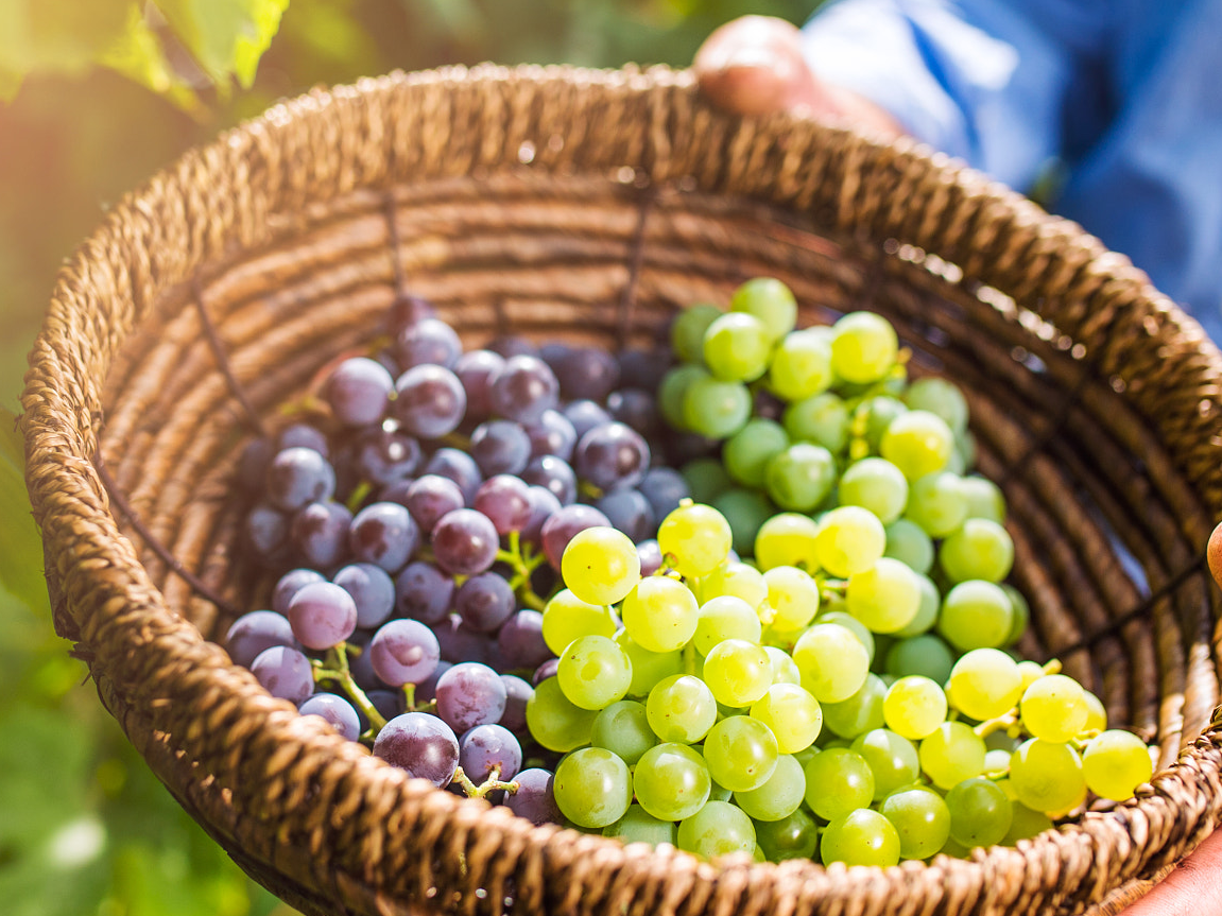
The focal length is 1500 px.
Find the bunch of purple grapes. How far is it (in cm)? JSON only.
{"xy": [446, 537], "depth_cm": 37.3}
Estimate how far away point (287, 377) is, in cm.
42.8
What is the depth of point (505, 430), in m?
0.401
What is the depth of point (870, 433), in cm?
43.4
